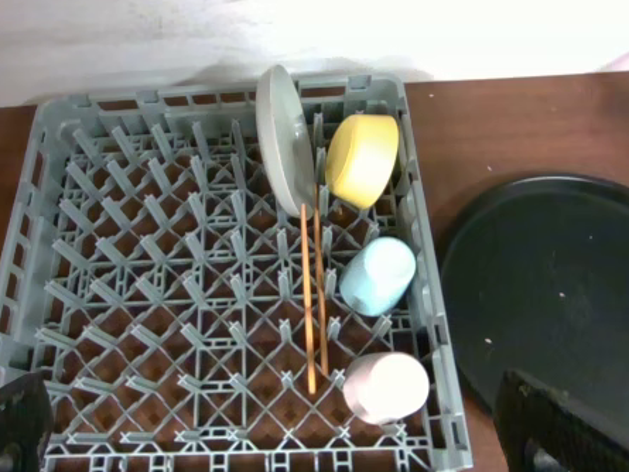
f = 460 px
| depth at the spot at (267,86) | 49.4 centimetres |
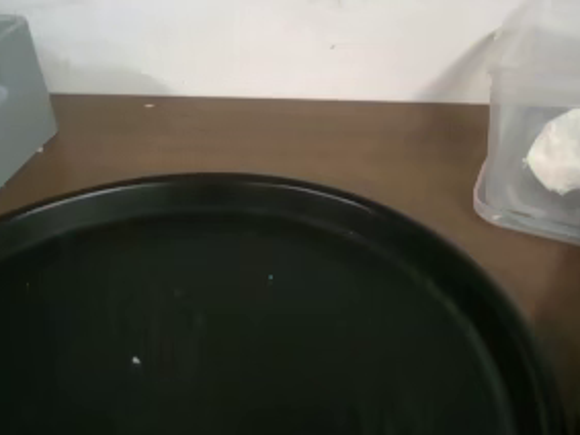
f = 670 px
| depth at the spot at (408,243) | 40.5 centimetres |
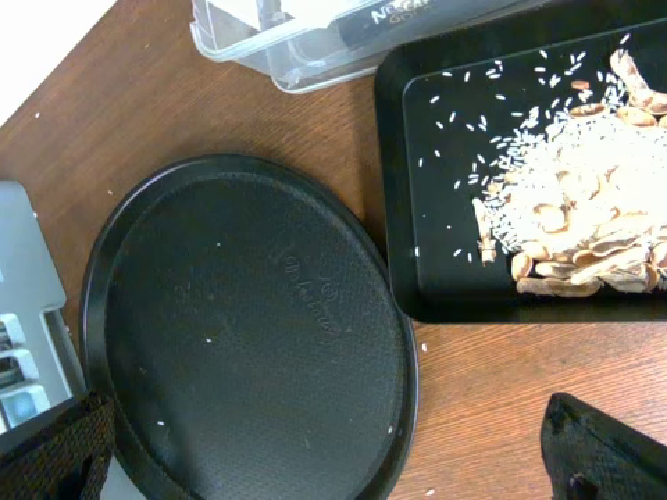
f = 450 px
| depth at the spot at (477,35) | 29.5 centimetres |
